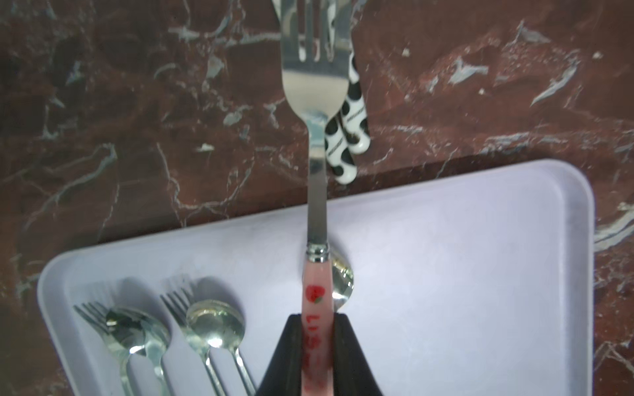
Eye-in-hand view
<question>depth from camera for the pink spoon @ [343, 280]
A: 73 millimetres
B: 320 millimetres
C: 35 millimetres
D: 153 millimetres</question>
<answer>D</answer>
<question>am i right that the surface at [230, 357] is further from camera than the surface at [88, 127]
A: Yes
B: No</question>
<answer>A</answer>
<question>Range to the tray @ [480, 240]?
A: 612 millimetres
B: 159 millimetres
C: 312 millimetres
D: 81 millimetres</question>
<answer>B</answer>
<question>Would you say the table @ [120, 103] sits under 70 millimetres away from the camera?
A: No
B: Yes</question>
<answer>A</answer>
<question>Tell me the distance from the camera to the surface at [553, 247].
A: 159 millimetres
B: 351 millimetres
C: 236 millimetres
D: 107 millimetres</question>
<answer>A</answer>
<question>camera to the surface at [424, 112] distance pls
A: 233 millimetres
B: 149 millimetres</question>
<answer>B</answer>
<question>What's the range from the camera to the surface at [102, 383]?
A: 178 millimetres
B: 723 millimetres
C: 1455 millimetres
D: 359 millimetres</question>
<answer>A</answer>
<question>how much farther is the surface at [431, 252] compared to the surface at [304, 285]
A: 602 millimetres
B: 155 millimetres
C: 79 millimetres
D: 306 millimetres</question>
<answer>C</answer>
